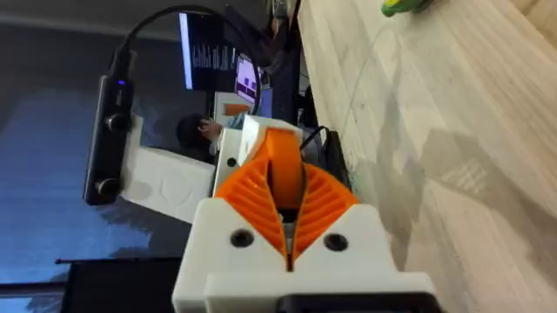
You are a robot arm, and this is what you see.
<question>Check: pixel (x=164, y=194) nearer than 400 millimetres to camera?
A. No
B. Yes</question>
<answer>B. Yes</answer>
<question>Pixel (x=285, y=31) and pixel (x=98, y=164): which of them is farther from the lens?
A. pixel (x=285, y=31)
B. pixel (x=98, y=164)</question>
<answer>A. pixel (x=285, y=31)</answer>
<question>What's the camera depth reading for pixel (x=171, y=169)?
A. 294 millimetres
B. 454 millimetres</question>
<answer>A. 294 millimetres</answer>
